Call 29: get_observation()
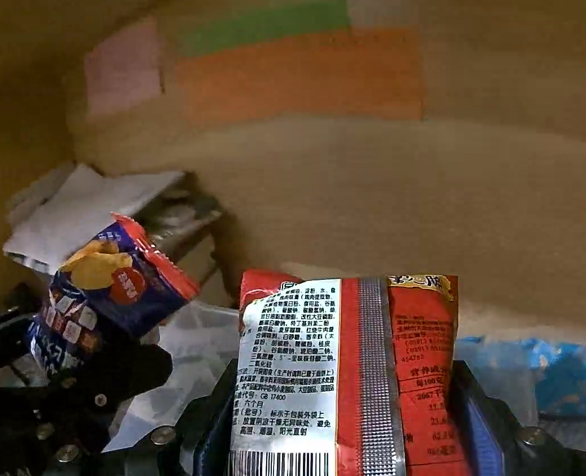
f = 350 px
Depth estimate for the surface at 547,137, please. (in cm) 16.9
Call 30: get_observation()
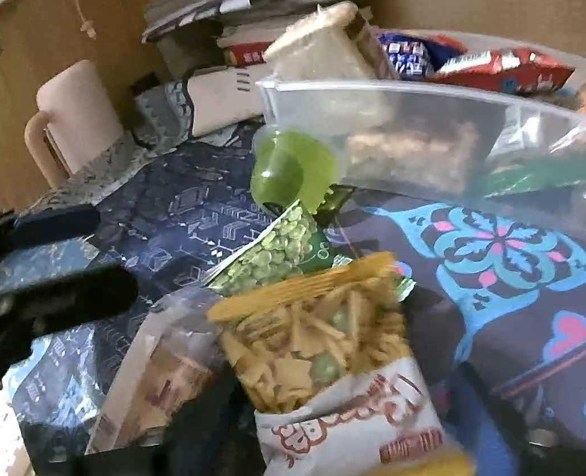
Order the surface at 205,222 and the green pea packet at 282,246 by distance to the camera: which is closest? green pea packet at 282,246
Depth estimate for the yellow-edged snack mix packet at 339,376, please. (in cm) 9.2
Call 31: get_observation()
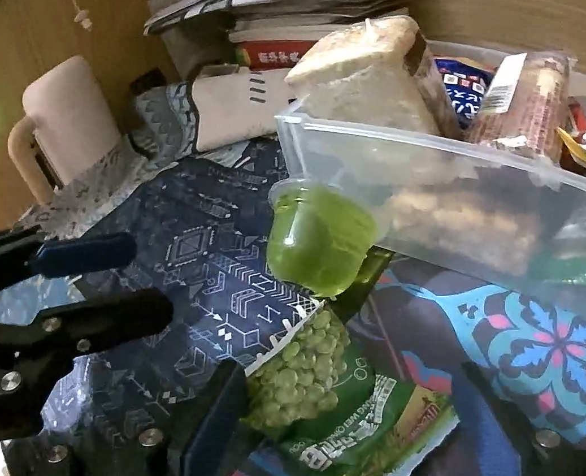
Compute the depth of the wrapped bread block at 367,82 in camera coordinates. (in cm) 11.8
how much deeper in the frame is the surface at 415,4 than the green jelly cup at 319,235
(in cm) 13.4
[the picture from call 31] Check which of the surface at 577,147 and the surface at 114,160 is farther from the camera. surface at 114,160
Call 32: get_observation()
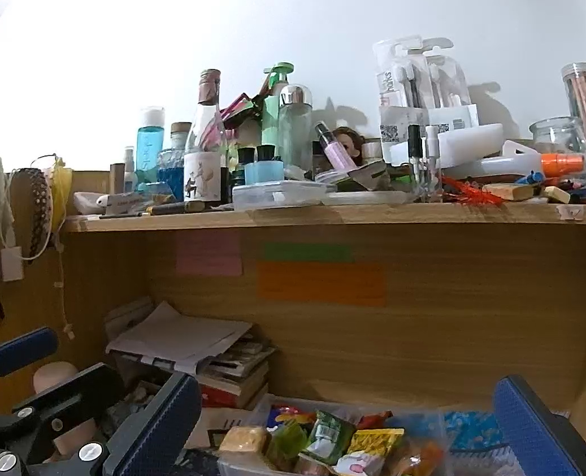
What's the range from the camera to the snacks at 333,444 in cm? 32.3
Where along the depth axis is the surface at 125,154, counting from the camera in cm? 47.4
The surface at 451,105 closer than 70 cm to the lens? yep
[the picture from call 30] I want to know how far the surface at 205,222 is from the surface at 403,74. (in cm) 16.0
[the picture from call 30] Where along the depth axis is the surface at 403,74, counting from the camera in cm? 20.5
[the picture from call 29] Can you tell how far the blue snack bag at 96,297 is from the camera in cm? 12.3
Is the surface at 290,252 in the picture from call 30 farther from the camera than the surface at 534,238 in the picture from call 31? yep
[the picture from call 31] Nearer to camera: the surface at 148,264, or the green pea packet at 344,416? green pea packet at 344,416
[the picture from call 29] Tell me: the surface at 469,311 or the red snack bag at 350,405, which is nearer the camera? red snack bag at 350,405
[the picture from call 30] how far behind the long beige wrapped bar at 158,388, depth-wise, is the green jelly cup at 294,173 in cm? 7.9
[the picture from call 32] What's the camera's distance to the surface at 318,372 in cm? 53.5
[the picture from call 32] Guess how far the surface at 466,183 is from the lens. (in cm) 26.9
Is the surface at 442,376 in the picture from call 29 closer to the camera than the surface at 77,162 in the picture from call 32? yep
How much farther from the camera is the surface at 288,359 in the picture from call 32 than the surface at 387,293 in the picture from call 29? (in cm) 44.2
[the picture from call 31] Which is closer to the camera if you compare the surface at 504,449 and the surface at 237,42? surface at 504,449
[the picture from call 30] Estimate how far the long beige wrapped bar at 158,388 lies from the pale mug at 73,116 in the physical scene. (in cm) 34.5
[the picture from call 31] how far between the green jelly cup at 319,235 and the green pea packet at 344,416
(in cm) 7.3
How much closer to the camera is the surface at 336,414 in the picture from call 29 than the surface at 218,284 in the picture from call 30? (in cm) 7.0
